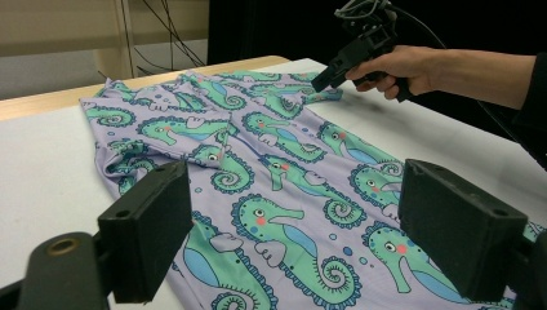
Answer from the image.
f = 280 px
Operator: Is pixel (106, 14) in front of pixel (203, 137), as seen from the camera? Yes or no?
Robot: No.
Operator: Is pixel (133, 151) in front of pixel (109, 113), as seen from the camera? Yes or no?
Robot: Yes.
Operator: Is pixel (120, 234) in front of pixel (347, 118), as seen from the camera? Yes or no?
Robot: Yes.
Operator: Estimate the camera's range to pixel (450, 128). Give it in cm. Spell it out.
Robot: Forty-four centimetres.
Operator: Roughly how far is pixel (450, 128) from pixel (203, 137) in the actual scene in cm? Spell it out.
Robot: Thirty-eight centimetres.
